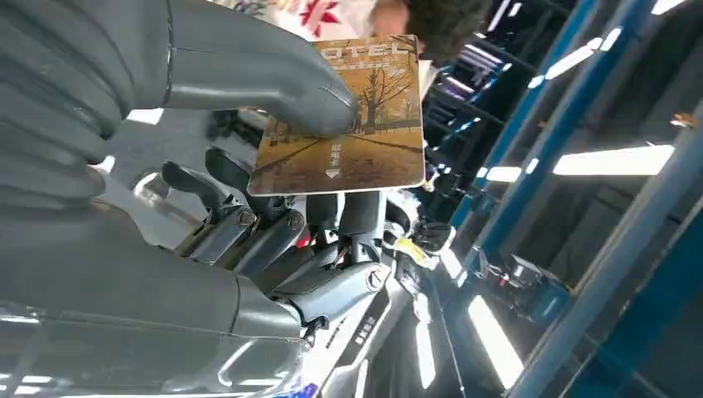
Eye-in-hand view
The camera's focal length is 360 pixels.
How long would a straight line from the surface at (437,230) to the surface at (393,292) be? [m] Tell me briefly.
Measured in 3D, the distance from the surface at (437,230) to the surface at (393,292) is 5.42 meters.
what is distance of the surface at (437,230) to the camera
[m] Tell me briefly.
From the lens, the surface at (437,230) is about 2.26 meters away.
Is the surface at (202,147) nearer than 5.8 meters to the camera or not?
Yes.
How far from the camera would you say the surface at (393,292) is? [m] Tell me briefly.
Measured from the camera, the surface at (393,292) is 7.40 meters away.
